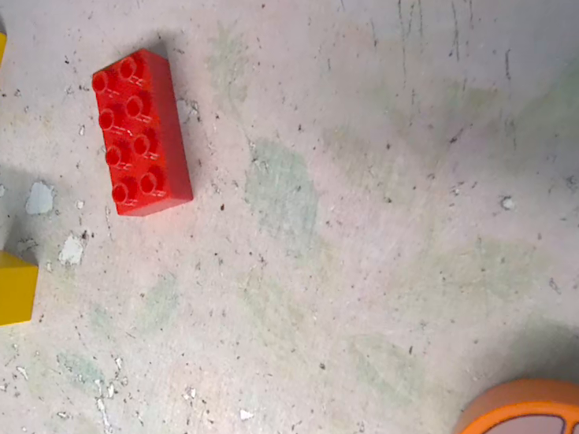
### Tell me the distance between the camera and pixel column 116, row 380.
269 millimetres

### For pixel column 172, row 309 and pixel column 491, row 338, which is farther from the camera?
pixel column 172, row 309

### Let me know whether pixel column 261, row 75 is farther from the camera than 100 millimetres.
yep

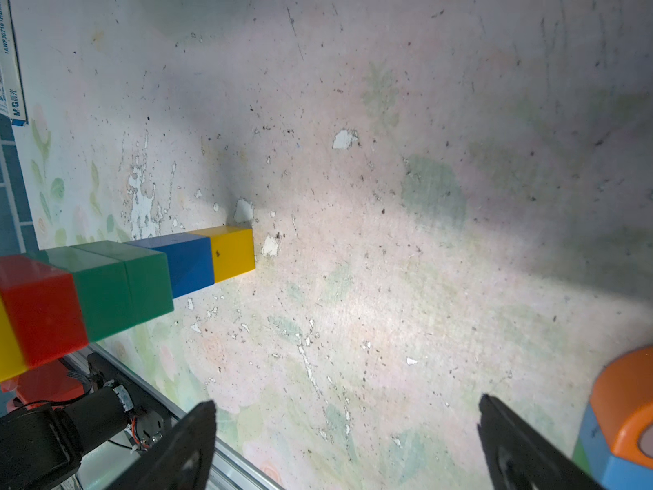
### Tell me the distance between the camera and pixel column 29, row 335.
113 millimetres

### For pixel column 189, row 451 and pixel column 130, row 46, which is farther from the camera?
pixel column 130, row 46

### Let me know whether pixel column 125, row 21 is farther from the camera than 400 millimetres.
nope

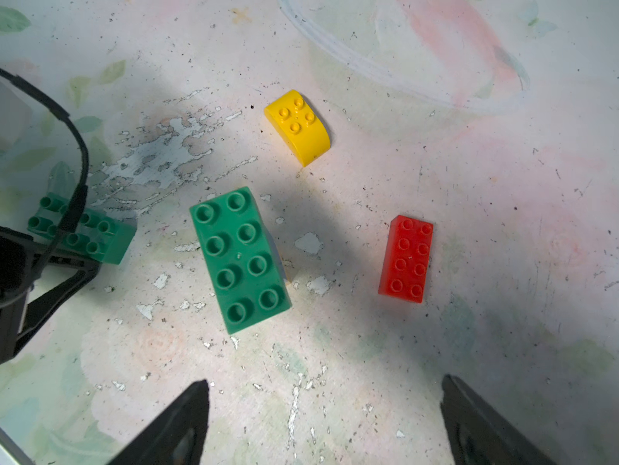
### Tell me the distance between the camera and pixel column 611, row 245.
241 millimetres

### Let me know whether pixel column 328, row 161 is farther from the camera than 600 millimetres.
nope

